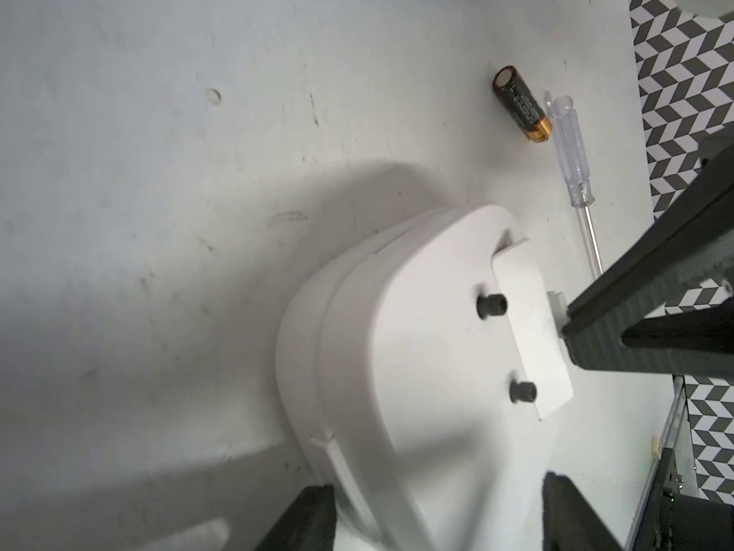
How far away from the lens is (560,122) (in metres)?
0.254

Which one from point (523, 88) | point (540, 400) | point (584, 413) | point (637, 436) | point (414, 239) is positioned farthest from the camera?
point (637, 436)

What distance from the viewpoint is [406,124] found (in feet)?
0.494

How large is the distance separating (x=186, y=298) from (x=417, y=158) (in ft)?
0.341

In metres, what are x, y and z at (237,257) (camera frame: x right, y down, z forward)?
(-0.033, -0.004, 0.098)

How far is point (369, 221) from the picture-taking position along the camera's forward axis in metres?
0.131

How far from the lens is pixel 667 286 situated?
0.355 ft

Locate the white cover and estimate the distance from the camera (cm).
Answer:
[533,341], 12.4 cm

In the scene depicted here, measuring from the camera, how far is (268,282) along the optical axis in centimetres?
10.3

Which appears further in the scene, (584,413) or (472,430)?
(584,413)

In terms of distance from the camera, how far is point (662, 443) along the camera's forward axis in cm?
41.4

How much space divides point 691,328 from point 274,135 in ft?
0.478

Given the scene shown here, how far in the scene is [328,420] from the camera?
3.64 inches

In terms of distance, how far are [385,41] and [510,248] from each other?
91 mm

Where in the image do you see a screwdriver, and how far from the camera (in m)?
(570, 155), 0.262 m

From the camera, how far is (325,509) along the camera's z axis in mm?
85

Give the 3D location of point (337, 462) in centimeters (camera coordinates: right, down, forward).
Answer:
(-0.7, 4.3, 9.3)

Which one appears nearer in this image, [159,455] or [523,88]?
[159,455]

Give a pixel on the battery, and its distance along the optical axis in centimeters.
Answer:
[522, 111], 20.8 centimeters

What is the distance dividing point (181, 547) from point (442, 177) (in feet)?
0.483
